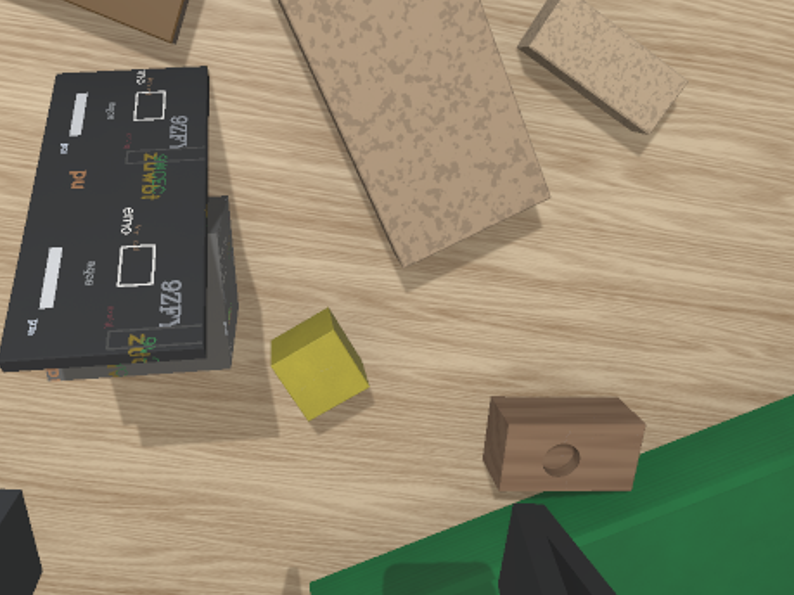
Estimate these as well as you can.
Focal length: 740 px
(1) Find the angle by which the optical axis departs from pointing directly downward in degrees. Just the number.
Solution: 20
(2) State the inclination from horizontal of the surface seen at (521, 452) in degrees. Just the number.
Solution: 0
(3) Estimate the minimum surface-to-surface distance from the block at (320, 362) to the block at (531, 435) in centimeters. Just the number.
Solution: 7
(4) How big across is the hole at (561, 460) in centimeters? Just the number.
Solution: 2
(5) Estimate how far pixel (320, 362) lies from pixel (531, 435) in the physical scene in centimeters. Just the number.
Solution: 11
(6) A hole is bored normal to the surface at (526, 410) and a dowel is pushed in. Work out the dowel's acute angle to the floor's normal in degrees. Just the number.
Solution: 90
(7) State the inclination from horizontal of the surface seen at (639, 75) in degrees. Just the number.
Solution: 0
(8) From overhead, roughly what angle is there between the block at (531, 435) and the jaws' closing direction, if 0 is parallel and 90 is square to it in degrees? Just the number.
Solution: 1
